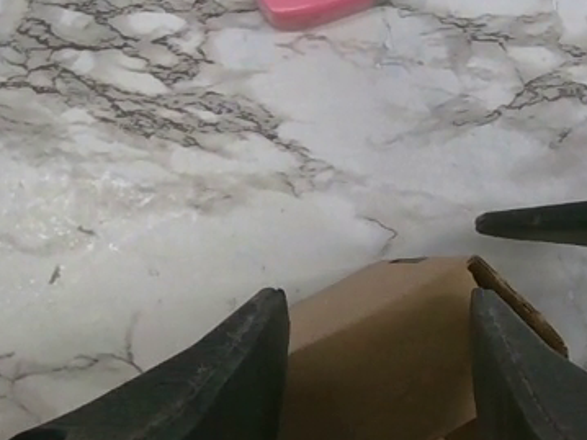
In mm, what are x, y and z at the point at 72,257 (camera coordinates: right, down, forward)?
(-79, 14, 276)

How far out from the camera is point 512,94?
283mm

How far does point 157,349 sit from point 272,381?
0.15 m

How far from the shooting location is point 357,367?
0.485 feet

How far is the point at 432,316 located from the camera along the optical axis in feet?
0.49

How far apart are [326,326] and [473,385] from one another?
35 mm

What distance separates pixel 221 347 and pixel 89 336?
177mm

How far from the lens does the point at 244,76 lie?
0.918 ft

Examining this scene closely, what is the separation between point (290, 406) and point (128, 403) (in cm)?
6.1

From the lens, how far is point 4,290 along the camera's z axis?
275mm

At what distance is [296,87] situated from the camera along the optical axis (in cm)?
28.0

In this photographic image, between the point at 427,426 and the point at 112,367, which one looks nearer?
the point at 427,426

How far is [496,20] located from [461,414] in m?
0.19

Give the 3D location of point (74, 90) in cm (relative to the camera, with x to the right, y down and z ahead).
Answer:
(-7.9, -4.8, 27.8)

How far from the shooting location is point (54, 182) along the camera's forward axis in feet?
0.91

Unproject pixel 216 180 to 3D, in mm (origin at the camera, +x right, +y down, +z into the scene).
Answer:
(-28, -15, 278)

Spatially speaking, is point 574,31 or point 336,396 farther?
point 574,31

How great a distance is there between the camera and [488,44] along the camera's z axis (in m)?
0.28

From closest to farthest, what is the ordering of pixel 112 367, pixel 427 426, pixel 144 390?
1. pixel 144 390
2. pixel 427 426
3. pixel 112 367

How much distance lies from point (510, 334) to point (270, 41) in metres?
0.20

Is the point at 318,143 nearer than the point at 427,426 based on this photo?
No

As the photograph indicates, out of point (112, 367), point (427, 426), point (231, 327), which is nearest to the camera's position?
point (231, 327)

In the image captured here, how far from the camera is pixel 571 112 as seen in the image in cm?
28.4
